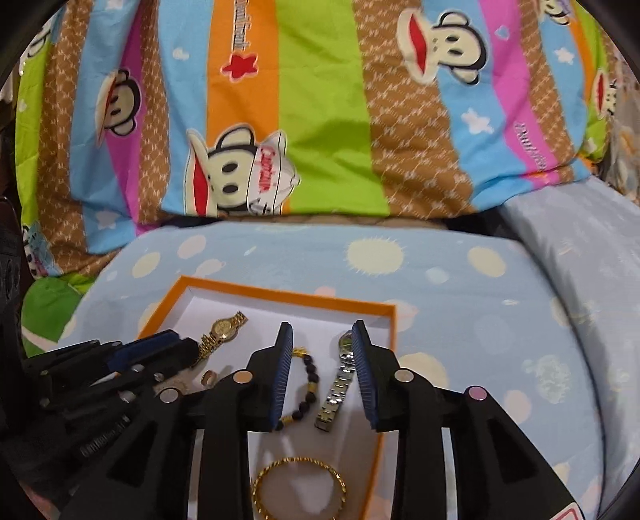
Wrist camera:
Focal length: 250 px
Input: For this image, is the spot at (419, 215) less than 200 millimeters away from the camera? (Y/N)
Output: N
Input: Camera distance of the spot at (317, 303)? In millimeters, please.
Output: 196 millimeters or so.
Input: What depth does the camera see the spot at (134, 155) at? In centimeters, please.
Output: 41.0 centimeters or so.
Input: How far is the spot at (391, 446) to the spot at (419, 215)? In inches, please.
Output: Just about 12.5 inches.
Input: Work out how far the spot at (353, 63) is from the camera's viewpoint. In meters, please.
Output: Estimated at 0.311 meters.
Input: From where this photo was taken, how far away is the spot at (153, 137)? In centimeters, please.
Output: Estimated at 39.8 centimeters.
